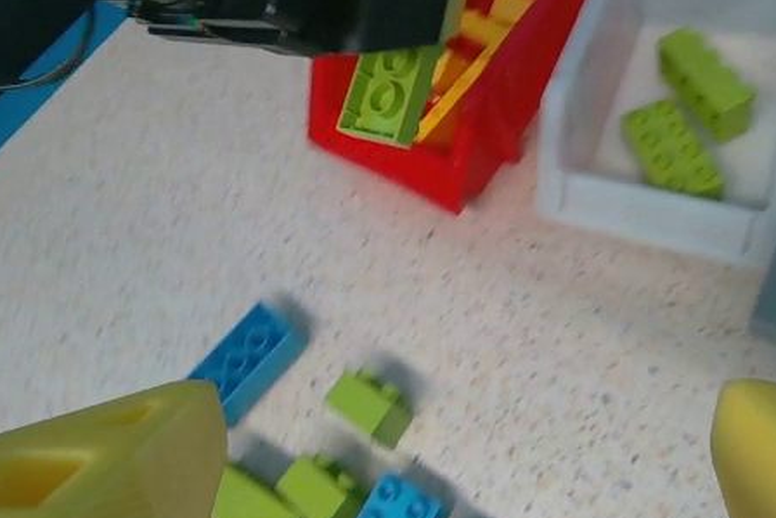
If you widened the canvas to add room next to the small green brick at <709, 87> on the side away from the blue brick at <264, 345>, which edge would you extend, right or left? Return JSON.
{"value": "right"}

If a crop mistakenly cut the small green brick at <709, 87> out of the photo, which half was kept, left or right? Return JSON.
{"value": "left"}

